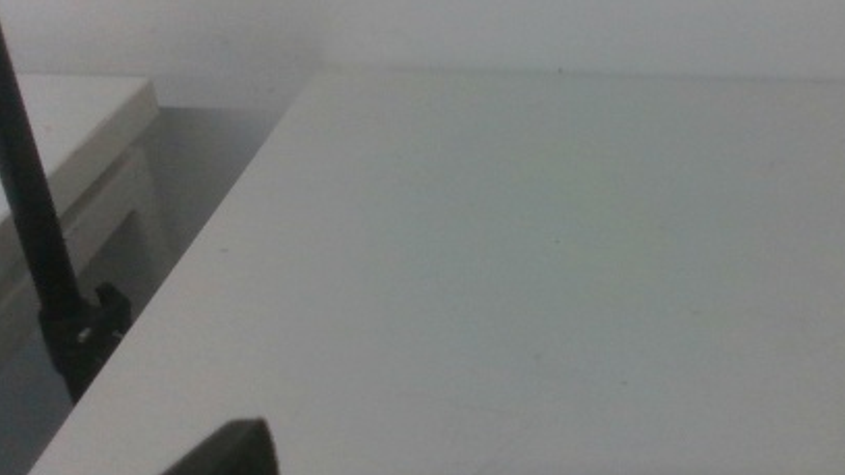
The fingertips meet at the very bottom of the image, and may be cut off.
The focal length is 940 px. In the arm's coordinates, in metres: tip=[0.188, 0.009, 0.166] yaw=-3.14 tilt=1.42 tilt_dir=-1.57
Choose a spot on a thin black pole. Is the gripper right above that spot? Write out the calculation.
Thin black pole: at (5, 135)
Spot straight below the gripper: below the image
Gap right in the image ~ -0.245 m
Gap up in the image ~ 0.307 m
Image right, in the arm's axes = (cos(yaw), sin(yaw)) = (cos(-3.14), sin(-3.14)) = (-1.000, -0.002)
Image up, in the arm's axes = (-sin(yaw), cos(yaw)) = (0.002, -1.000)
Move = gap right * image right + gap up * image up = -0.245 * (-1.000, -0.002) + 0.307 * (0.002, -1.000) = (0.246, -0.307) m
Goal = tip + move = (0.188, 0.009) + (0.246, -0.307) = (0.434, -0.298) m
Distance to move = sqrt(0.246**2 + (-0.307)**2) = 0.393 m
Lined up (within 0.02 m)? 0.393 >= 0.02, so no
